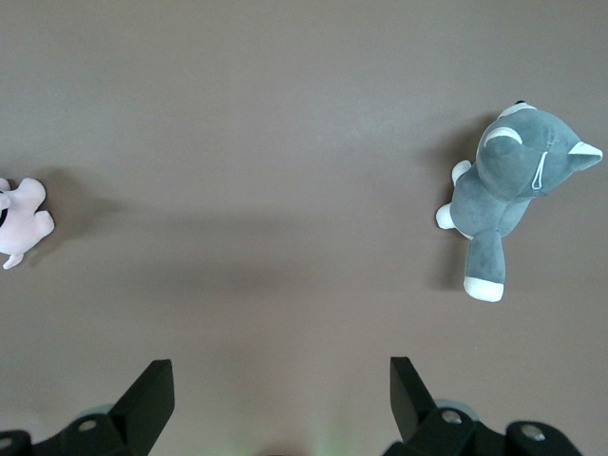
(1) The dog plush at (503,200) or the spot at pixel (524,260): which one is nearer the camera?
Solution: The dog plush at (503,200).
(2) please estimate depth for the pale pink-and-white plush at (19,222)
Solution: 0.553 meters.
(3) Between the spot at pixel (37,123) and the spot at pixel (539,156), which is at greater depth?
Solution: The spot at pixel (37,123).
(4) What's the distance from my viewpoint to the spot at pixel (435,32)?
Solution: 0.549 meters.
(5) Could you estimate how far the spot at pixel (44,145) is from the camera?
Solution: 0.590 meters.
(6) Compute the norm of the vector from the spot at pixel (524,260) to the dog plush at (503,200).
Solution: 0.182 meters.
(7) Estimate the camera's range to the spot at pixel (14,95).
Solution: 0.576 meters.
